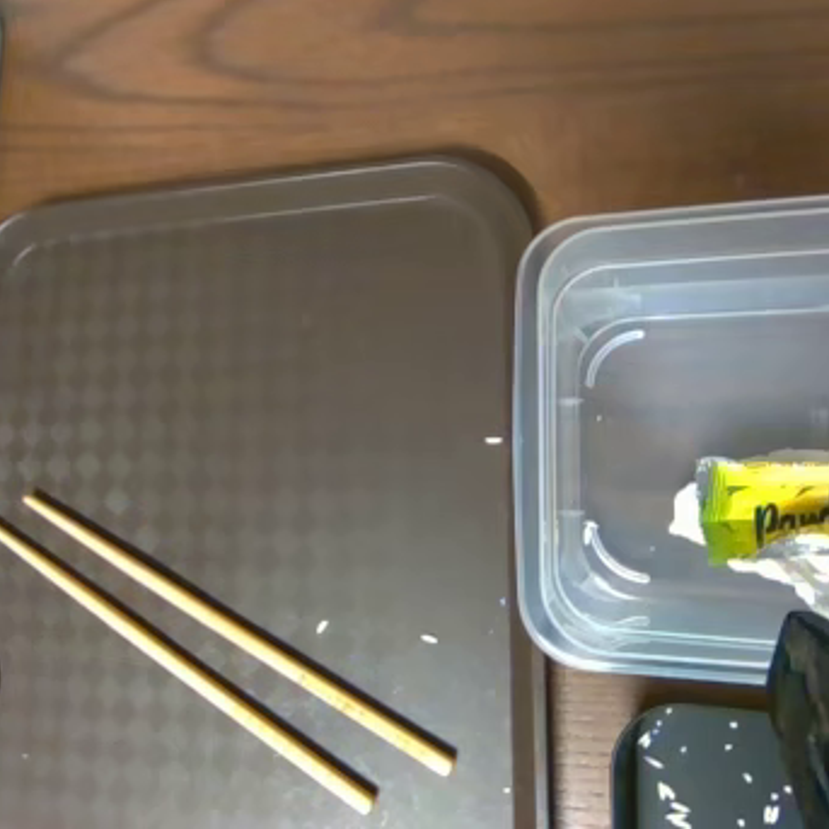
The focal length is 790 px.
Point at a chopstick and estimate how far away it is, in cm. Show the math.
Pixel: (247, 639)
Endpoints: (26, 500), (451, 768)
Span in pixels = sqrt((451 - 26)**2 + (768 - 500)**2) = 502 px
Real span ~ 24.1 cm
Depth = focal length * real span / span in pixels = 790 * 24.1 / 502 = 37.9 cm
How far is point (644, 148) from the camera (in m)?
0.337
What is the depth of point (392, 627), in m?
0.335
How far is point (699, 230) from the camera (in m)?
0.231
